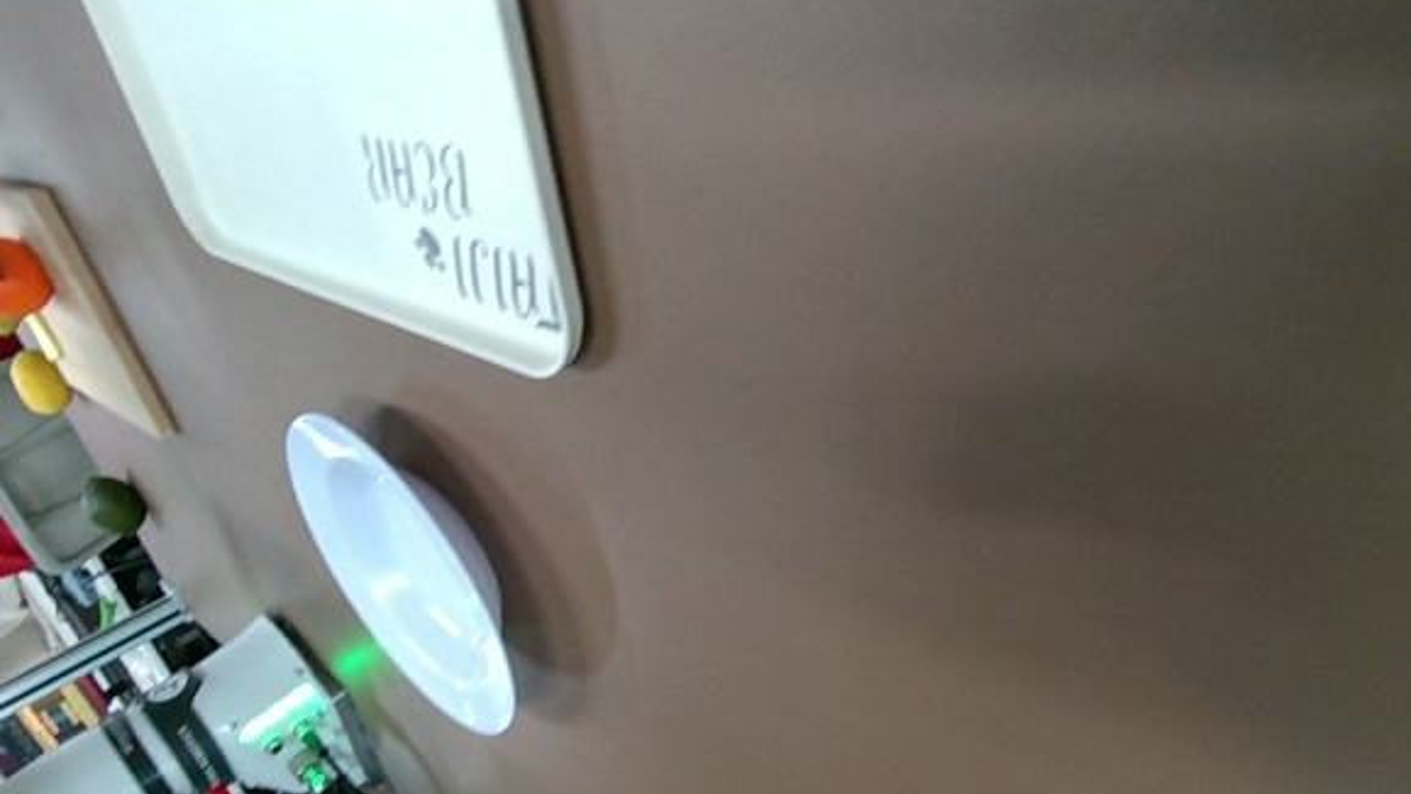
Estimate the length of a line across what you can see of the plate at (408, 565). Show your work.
True size ≈ 20.5 cm
Edges: (303, 417), (514, 713)
Size in pixels = √((514 - 303)² + (713 - 417)²) = 364 px
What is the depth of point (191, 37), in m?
0.467
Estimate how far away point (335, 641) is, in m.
0.900
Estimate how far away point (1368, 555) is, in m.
0.206
